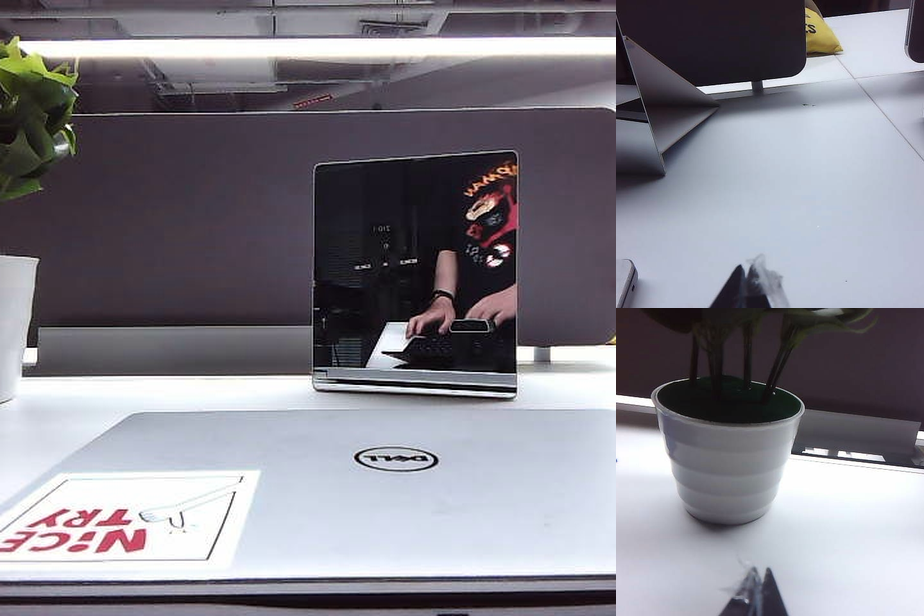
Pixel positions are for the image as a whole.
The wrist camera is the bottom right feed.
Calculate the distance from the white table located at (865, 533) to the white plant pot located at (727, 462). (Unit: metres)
Looks like 0.191 m.
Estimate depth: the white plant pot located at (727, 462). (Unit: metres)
I'd estimate 0.288 m.
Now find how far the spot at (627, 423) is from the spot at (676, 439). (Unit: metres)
I'd say 0.344 m.
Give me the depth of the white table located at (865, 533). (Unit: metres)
It's about 0.349 m away.
